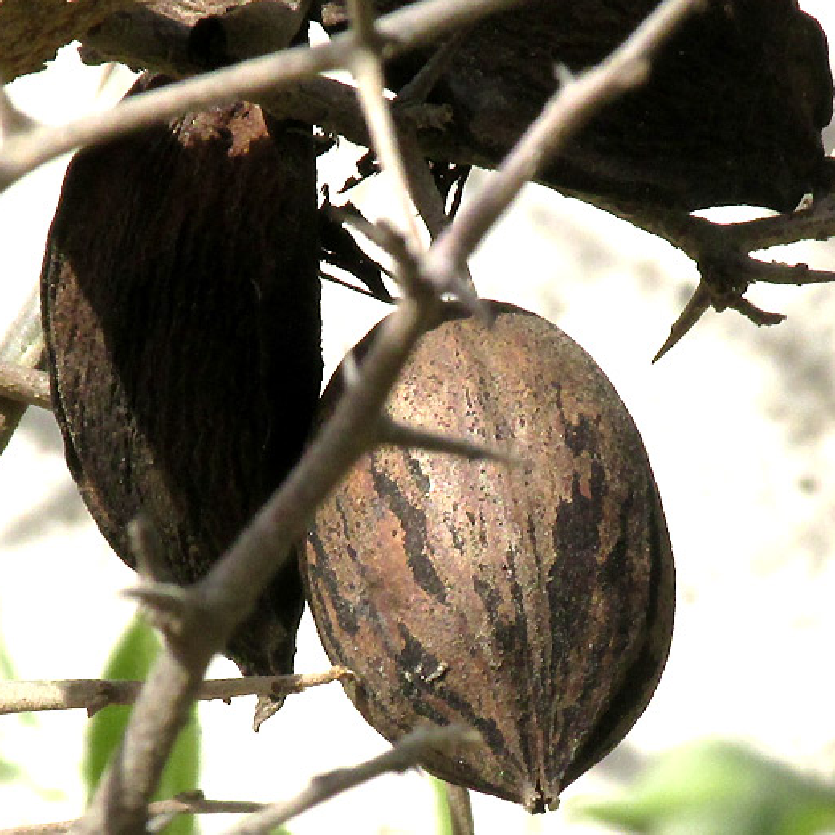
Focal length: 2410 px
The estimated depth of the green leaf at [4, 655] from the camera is 8.7in.
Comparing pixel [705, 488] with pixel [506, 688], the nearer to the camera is pixel [506, 688].
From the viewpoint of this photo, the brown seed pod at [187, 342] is 6.1in away.
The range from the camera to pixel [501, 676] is 5.5in.
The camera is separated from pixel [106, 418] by 6.1in.
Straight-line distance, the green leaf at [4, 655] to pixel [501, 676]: 3.6in.
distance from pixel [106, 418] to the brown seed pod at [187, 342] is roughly 0.3in
